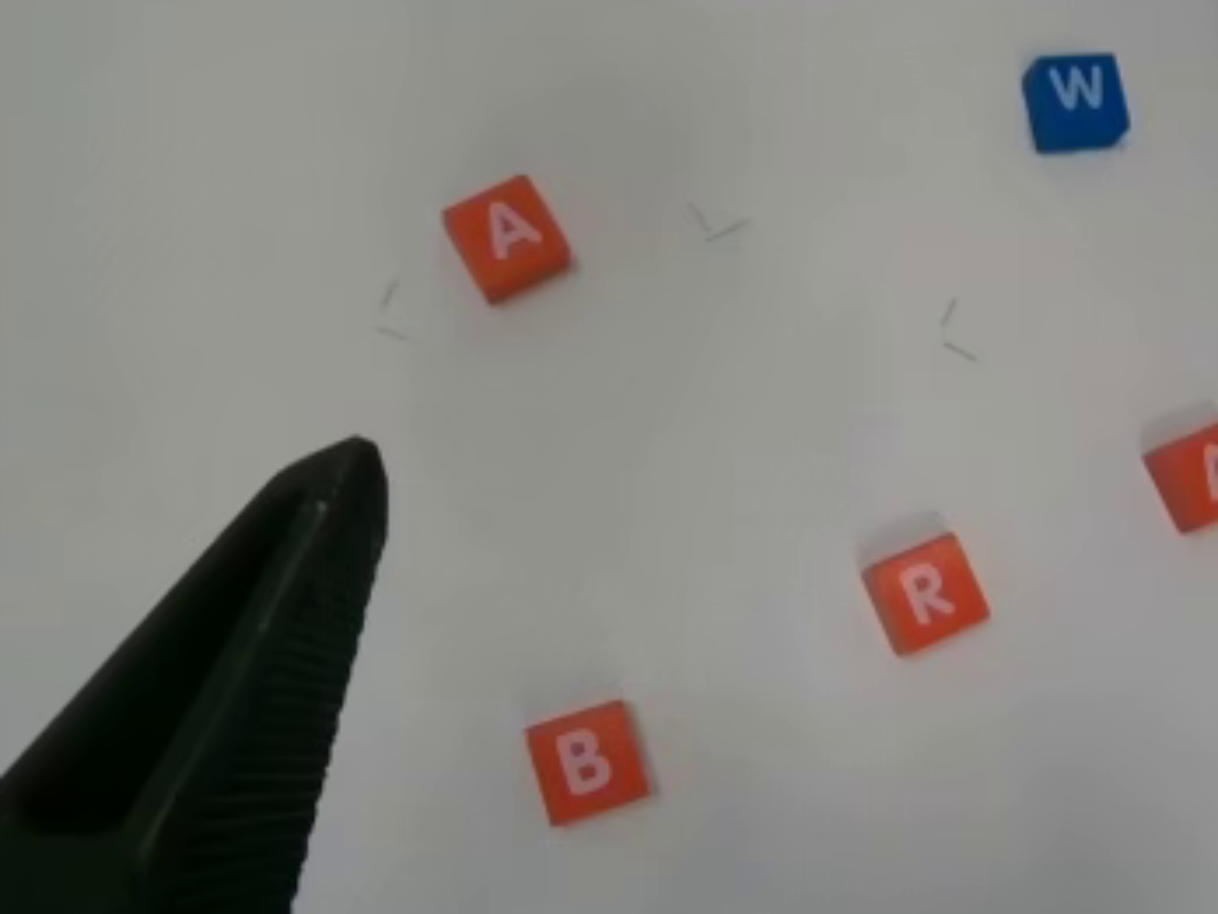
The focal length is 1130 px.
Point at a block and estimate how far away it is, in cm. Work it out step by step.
Location: (512, 246)
Endpoints: (486, 193), (531, 284)
Size in the image = sqrt((531 - 486)**2 + (284 - 193)**2) = 102 px
Physical size ~ 3.1 cm
Distance = focal length * physical size / size in the image = 1130 * 3.1 / 102 = 34.3 cm
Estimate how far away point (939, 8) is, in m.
0.41
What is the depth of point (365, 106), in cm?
36.9
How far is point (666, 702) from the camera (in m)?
0.35
